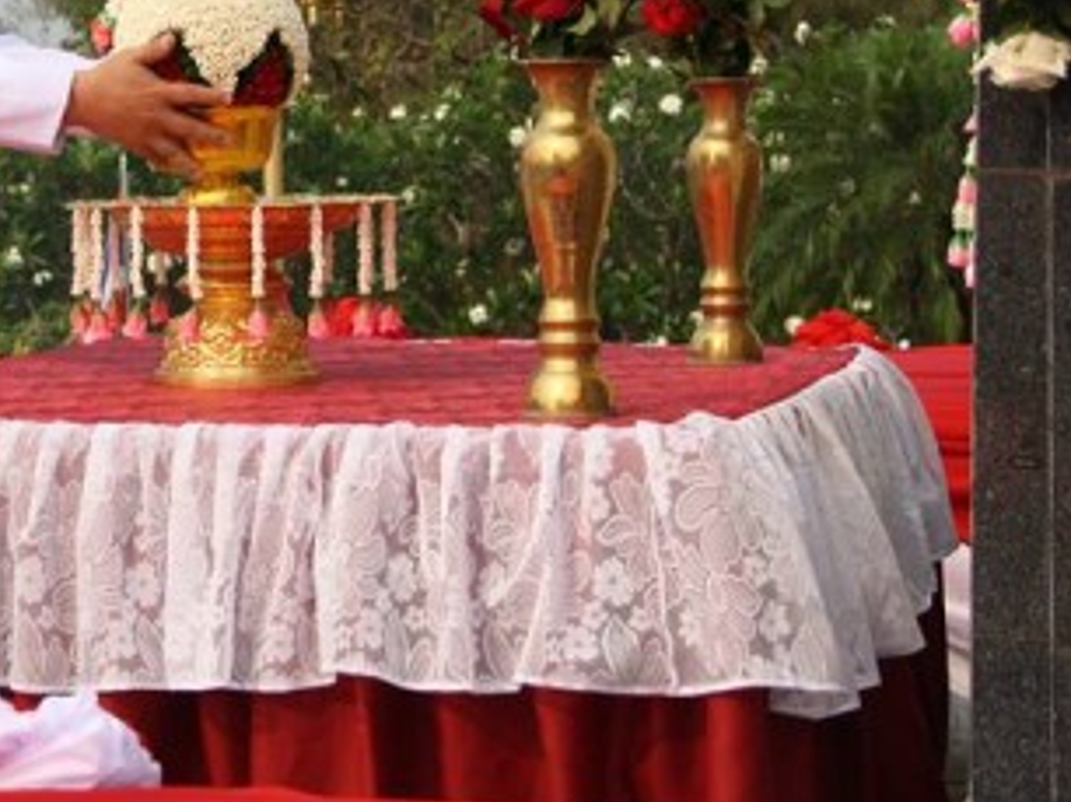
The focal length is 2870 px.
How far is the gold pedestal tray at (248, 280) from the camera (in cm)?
424.6
